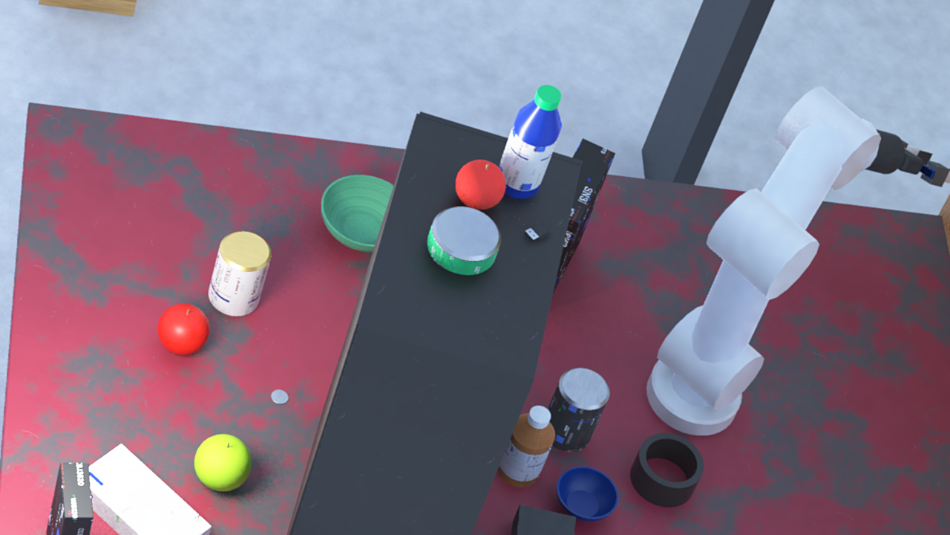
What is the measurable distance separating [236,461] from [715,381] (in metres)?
0.71

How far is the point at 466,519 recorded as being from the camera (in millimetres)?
3485

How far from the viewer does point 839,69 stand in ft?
18.56

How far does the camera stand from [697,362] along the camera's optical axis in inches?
157.63

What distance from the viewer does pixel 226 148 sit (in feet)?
13.87

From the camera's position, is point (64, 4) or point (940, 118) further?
point (940, 118)

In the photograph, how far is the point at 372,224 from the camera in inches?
165.10

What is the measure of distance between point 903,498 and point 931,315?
1.220ft

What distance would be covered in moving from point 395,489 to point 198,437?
496 mm

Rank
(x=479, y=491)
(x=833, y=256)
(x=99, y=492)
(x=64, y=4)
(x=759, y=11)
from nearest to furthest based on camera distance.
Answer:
(x=479, y=491)
(x=99, y=492)
(x=833, y=256)
(x=759, y=11)
(x=64, y=4)

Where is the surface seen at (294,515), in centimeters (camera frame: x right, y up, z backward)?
(-23.6, -32.3, -365.1)

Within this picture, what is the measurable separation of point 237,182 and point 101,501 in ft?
2.14

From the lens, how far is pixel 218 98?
17.085 feet

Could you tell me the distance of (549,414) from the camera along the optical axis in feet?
12.71

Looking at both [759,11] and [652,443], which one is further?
[759,11]

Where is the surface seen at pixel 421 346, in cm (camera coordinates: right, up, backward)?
(-6.3, -9.2, -326.3)

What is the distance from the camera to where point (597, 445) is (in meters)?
4.03
